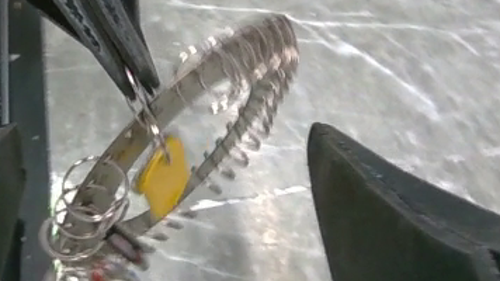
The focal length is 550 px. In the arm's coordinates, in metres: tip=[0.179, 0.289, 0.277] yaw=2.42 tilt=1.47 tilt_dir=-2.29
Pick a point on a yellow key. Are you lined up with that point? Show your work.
Yellow key: at (162, 181)
Going straight down, the gripper lands at: (176, 201)
Offset right in the image ~ -0.005 m
Offset up in the image ~ 0.005 m
Image right, in the arm's axes = (cos(yaw), sin(yaw)) = (cos(2.42), sin(2.42)) = (-0.751, 0.661)
Image up, in the arm's axes = (-sin(yaw), cos(yaw)) = (-0.661, -0.751)
Move = offset right * image right + offset up * image up = -0.005 * (-0.751, 0.661) + 0.005 * (-0.661, -0.751) = (0.000, -0.007) m
New position = tip + move = (0.179, 0.289) + (0.000, -0.007) = (0.179, 0.282) m
Distance to move = sqrt(0.000**2 + (-0.007)**2) = 0.007 m
Lined up (within 0.02 m)? 0.007 < 0.02, so yes
